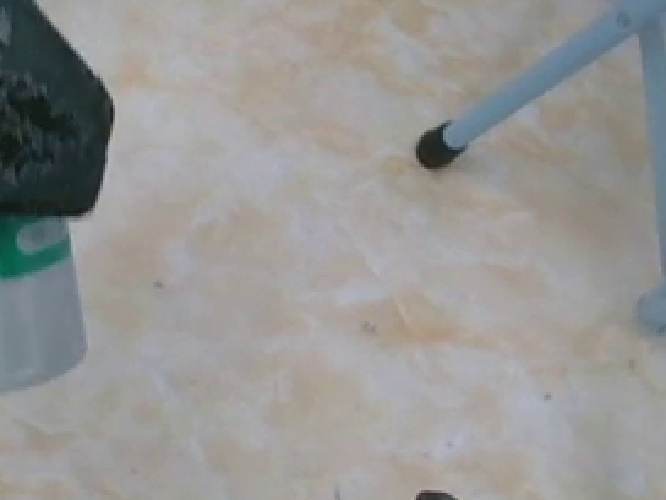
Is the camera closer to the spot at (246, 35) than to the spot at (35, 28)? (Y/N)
N

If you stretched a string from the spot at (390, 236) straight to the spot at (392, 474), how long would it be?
Approximately 12.4 cm

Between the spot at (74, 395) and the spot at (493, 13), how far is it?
Approximately 32.6 cm

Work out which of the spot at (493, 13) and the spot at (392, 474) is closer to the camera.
The spot at (392, 474)

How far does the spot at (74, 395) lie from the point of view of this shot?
Approximately 46.2 cm

